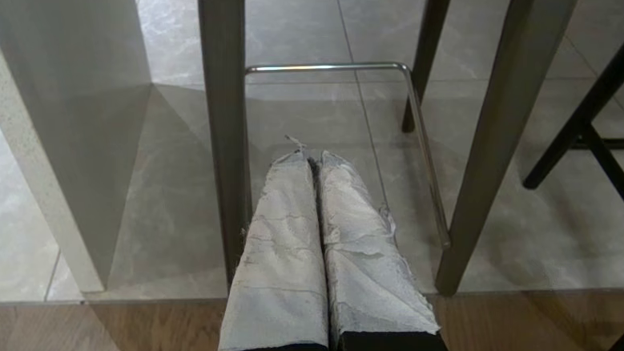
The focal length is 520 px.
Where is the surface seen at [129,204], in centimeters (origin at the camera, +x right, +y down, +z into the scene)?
(-35.9, 5.7, 98.7)

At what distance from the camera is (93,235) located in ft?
2.59

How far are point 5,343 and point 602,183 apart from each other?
1141mm

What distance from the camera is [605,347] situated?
838 millimetres

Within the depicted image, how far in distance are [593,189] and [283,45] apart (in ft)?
2.65

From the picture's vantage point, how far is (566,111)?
1.26 meters

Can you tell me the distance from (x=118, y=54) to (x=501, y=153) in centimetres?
69.6

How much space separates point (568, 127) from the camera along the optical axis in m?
0.95

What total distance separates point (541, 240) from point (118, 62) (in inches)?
33.54

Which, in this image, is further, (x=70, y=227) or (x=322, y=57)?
(x=322, y=57)

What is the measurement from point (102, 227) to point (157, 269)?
120 mm

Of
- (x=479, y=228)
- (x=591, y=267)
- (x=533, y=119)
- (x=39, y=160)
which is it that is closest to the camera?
(x=39, y=160)

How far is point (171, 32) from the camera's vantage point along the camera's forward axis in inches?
56.52

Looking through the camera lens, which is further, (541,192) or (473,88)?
(473,88)

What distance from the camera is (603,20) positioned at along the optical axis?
1573mm

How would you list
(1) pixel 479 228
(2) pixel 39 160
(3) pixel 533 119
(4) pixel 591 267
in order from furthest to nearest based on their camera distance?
(3) pixel 533 119 > (4) pixel 591 267 > (1) pixel 479 228 > (2) pixel 39 160

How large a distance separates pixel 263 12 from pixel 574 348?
3.800 feet

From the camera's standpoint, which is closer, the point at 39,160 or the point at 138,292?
the point at 39,160

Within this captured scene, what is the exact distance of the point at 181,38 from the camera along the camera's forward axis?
141.7 cm

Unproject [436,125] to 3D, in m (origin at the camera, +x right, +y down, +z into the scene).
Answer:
(0.274, -0.111, 1.201)

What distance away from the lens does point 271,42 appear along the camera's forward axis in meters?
1.42

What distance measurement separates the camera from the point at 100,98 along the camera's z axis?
847 millimetres

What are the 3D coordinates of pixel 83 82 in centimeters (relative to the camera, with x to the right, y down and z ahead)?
(-34.5, -14.0, 75.9)
